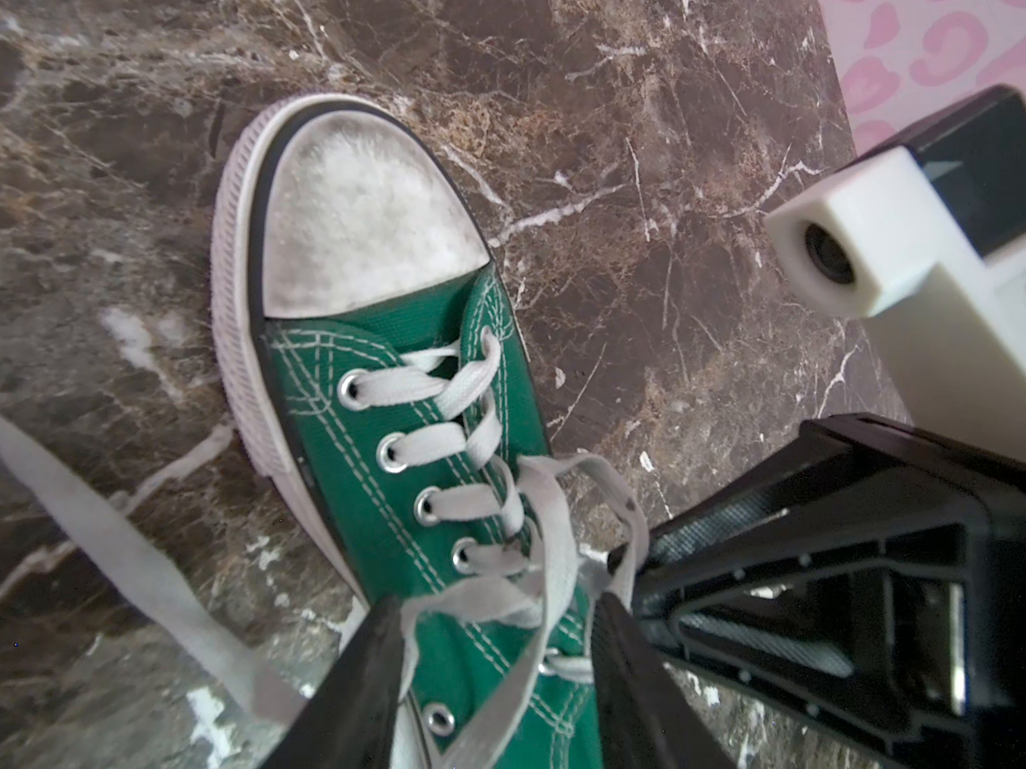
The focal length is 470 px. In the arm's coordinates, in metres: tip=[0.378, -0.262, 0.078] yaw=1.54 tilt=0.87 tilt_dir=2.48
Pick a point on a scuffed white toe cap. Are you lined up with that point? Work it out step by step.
Scuffed white toe cap: pixel (371, 235)
Spot straight below the gripper: (417, 587)
Offset right in the image ≈ -0.020 m
Offset up in the image ≈ 0.083 m
Image right, in the arm's axes = (cos(yaw), sin(yaw)) = (cos(1.54), sin(1.54)) = (0.031, 1.000)
Image up, in the arm's axes = (-sin(yaw), cos(yaw)) = (-1.000, 0.031)
Move = offset right × image right + offset up × image up = -0.020 × (0.031, 1.000) + 0.083 × (-1.000, 0.031) = (-0.084, -0.017) m
Target = tip + move = (0.378, -0.262) + (-0.084, -0.017) = (0.294, -0.279) m
Length of the move = √((-0.084)² + (-0.017)²) = 0.086 m
Lined up (within 0.02 m)? 0.086 ≥ 0.02, so no
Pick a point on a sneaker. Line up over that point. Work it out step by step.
Sneaker: pixel (371, 356)
Spot straight below the gripper: (417, 587)
Offset right in the image ≈ -0.018 m
Offset up in the image ≈ 0.054 m
Image right, in the arm's axes = (cos(yaw), sin(yaw)) = (cos(1.54), sin(1.54)) = (0.031, 1.000)
Image up, in the arm's axes = (-sin(yaw), cos(yaw)) = (-1.000, 0.031)
Move = offset right × image right + offset up × image up = -0.018 × (0.031, 1.000) + 0.054 × (-1.000, 0.031) = (-0.055, -0.016) m
Target = tip + move = (0.378, -0.262) + (-0.055, -0.016) = (0.323, -0.278) m
Length of the move = √((-0.055)² + (-0.016)²) = 0.057 m
Lined up before moving (within 0.02 m)? 0.057 ≥ 0.02, so no
